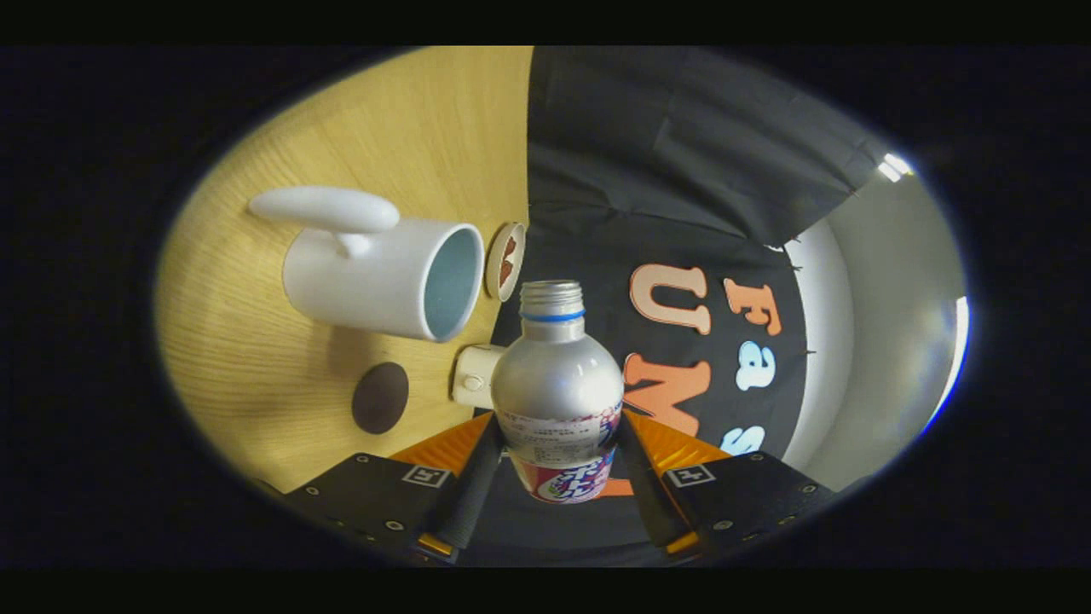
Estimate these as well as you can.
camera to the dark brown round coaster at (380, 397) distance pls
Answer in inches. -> 8.7 in
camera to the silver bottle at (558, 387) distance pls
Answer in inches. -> 4.2 in
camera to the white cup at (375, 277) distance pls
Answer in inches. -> 3.7 in
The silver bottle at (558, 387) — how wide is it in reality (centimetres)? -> 5.9 cm
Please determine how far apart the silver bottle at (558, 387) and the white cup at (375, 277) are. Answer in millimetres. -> 89 mm
